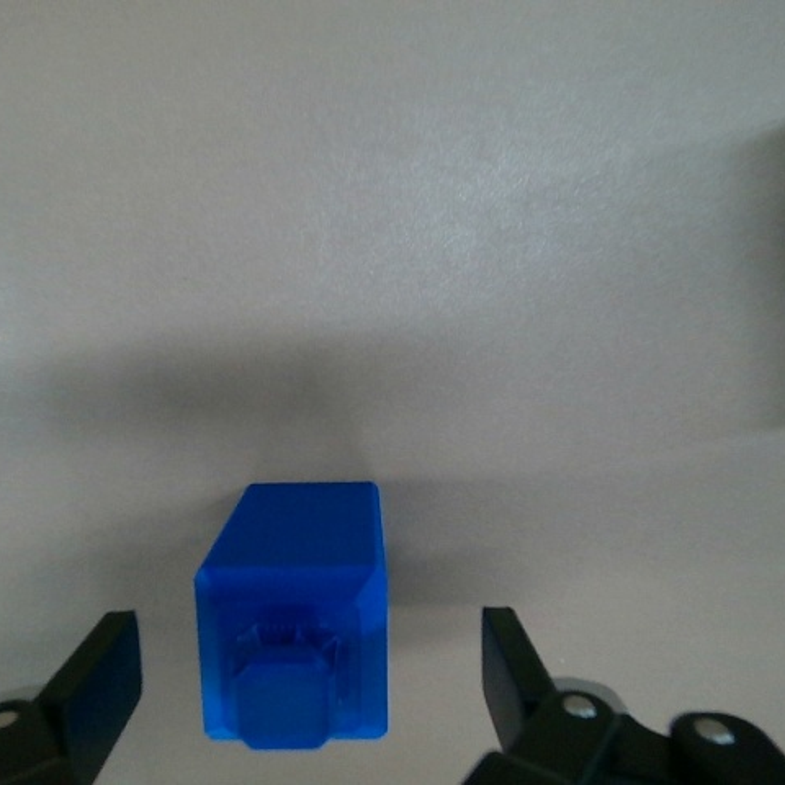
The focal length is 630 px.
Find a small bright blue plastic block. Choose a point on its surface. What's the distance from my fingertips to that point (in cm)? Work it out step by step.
Where the fingertips would meet: pixel (316, 610), depth ≈ 15.5 cm
Small bright blue plastic block: pixel (291, 579), depth ≈ 14.6 cm
Ahead = object depth - fingertip depth = 14.6 - 15.5 = -0.9 cm
Right of the fingertips ≈ -0.5 cm
Down from the fingertips ≈ -1.0 cm
Straight-line distance = √(ahead² + right² + down²) = √((-0.9)² + (-0.5)² + (-1.0)²) = 1.4 cm
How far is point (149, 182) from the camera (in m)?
0.199
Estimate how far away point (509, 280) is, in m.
0.203
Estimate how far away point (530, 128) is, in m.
0.196
